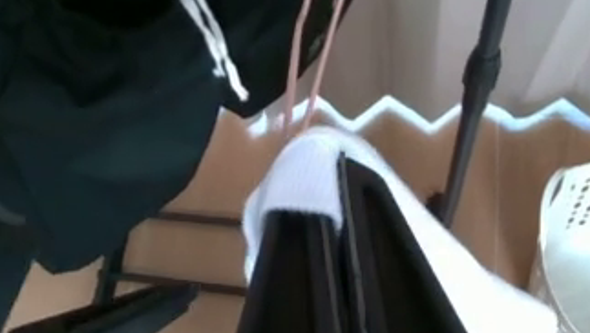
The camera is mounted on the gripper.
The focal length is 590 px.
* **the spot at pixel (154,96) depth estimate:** 61.8 cm.
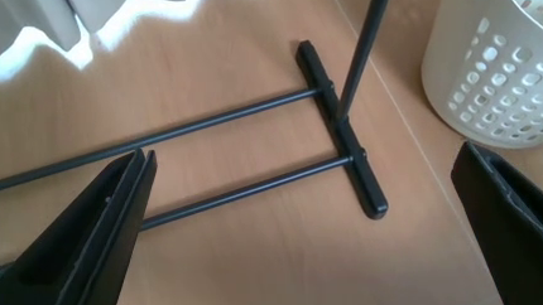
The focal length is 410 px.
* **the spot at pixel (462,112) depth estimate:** 76.4 cm.
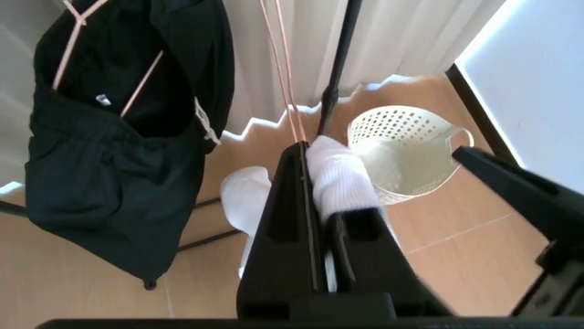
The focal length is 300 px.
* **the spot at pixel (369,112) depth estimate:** 119.9 cm.
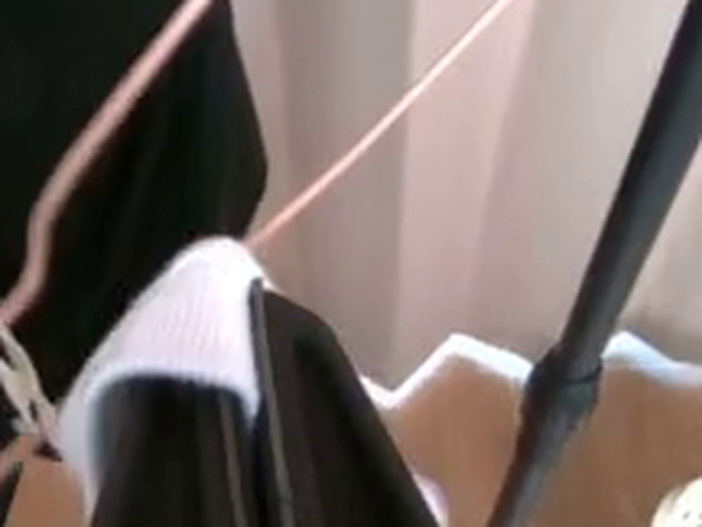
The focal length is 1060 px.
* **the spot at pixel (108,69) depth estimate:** 48.9 cm.
